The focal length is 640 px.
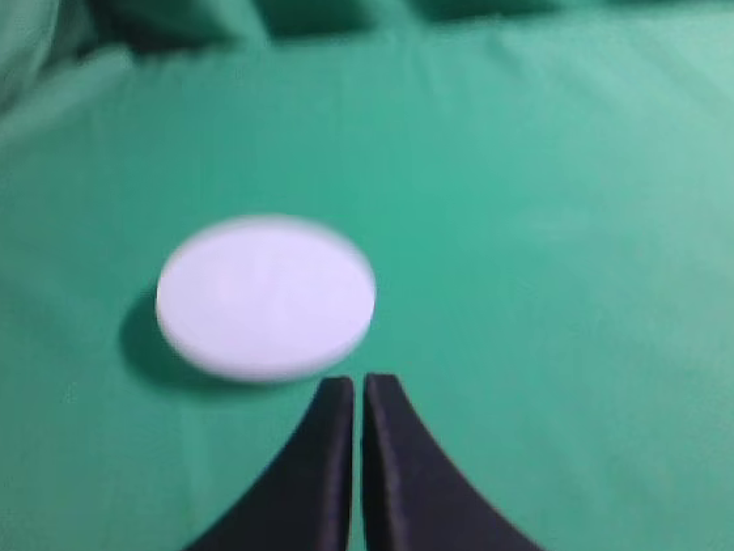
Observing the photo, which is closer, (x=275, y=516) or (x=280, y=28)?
(x=275, y=516)

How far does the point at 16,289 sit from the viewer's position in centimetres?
36.5

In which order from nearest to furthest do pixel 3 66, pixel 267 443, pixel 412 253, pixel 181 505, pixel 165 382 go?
pixel 181 505 → pixel 267 443 → pixel 165 382 → pixel 412 253 → pixel 3 66

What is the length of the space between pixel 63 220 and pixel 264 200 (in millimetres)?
132

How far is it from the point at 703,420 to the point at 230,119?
411 mm

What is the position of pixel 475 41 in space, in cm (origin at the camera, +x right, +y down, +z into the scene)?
(11.0, -23.9, 65.4)

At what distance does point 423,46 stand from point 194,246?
38.4 centimetres

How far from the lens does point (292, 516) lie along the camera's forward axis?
0.246 ft

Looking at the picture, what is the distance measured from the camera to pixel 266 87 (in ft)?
1.940

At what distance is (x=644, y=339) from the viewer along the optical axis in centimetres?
32.8

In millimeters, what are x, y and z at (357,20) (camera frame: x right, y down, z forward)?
(-10, -270, 676)

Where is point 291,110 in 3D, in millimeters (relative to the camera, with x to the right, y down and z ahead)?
(-65, -142, 549)

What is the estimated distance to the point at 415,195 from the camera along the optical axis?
0.438 metres

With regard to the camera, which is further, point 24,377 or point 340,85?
point 340,85

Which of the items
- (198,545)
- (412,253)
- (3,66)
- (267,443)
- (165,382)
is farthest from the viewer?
(3,66)

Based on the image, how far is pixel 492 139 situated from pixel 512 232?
4.73 inches

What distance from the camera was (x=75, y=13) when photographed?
2.050ft

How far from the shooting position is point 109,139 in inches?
20.19

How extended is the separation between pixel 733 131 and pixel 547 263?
0.220 meters

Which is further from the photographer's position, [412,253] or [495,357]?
[412,253]

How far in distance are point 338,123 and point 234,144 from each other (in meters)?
0.087

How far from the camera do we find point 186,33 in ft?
2.138

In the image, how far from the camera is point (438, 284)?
36.4 centimetres
